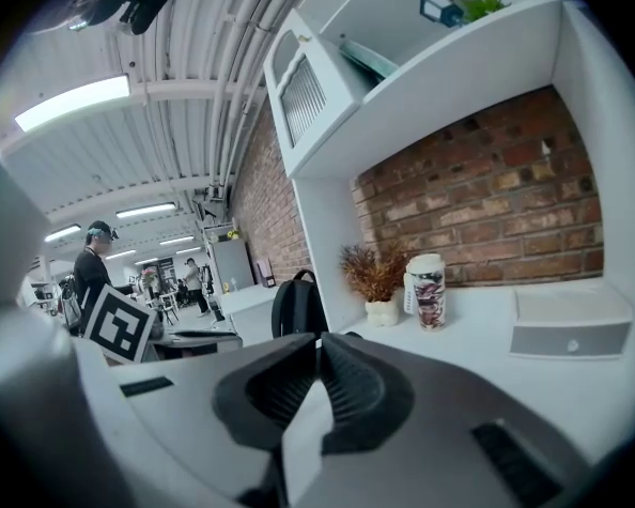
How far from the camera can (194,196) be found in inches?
113.80

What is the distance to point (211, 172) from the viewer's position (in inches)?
77.97

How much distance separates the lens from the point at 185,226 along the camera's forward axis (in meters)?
3.565

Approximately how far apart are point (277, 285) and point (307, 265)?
76.1 centimetres

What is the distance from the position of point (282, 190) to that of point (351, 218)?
2.648ft

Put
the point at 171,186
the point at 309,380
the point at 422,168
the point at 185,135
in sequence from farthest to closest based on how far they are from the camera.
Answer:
the point at 171,186
the point at 185,135
the point at 422,168
the point at 309,380

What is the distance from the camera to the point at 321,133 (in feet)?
0.973

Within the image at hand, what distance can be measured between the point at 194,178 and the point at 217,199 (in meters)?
0.601

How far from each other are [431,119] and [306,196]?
392 millimetres

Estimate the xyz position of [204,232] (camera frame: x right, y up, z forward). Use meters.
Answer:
(-1.910, 0.355, 2.395)

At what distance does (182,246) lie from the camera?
371.1 centimetres

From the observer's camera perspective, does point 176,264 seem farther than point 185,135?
Yes

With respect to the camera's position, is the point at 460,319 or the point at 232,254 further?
the point at 232,254

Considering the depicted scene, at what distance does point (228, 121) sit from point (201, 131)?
529 mm

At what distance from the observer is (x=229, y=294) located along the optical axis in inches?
75.10

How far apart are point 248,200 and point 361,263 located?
77.93 inches

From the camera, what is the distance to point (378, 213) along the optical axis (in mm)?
588

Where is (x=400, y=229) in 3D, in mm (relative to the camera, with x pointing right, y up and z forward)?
(295, 87, 534)

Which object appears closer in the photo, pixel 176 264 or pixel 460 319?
pixel 460 319

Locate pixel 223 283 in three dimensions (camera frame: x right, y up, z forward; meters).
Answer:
(-1.359, -0.441, 2.141)

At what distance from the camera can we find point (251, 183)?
1.746 m

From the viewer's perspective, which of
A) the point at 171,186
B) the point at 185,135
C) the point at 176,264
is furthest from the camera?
the point at 176,264

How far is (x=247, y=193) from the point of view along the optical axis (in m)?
1.958
